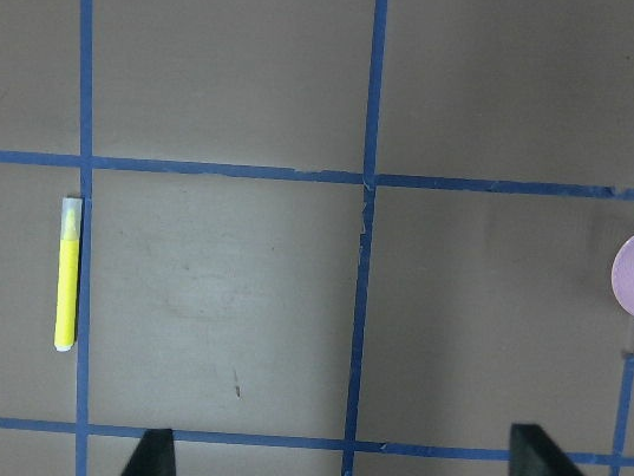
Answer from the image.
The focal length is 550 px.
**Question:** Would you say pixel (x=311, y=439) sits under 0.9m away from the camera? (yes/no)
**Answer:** Yes.

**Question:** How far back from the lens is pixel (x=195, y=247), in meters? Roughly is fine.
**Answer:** About 0.47m.

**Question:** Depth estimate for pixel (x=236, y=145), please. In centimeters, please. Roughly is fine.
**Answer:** About 46cm.

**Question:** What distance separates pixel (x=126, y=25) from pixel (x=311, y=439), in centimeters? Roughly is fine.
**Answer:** About 39cm.

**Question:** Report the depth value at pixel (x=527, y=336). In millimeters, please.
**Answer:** About 483mm.

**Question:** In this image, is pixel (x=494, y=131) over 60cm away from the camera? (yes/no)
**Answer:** No.

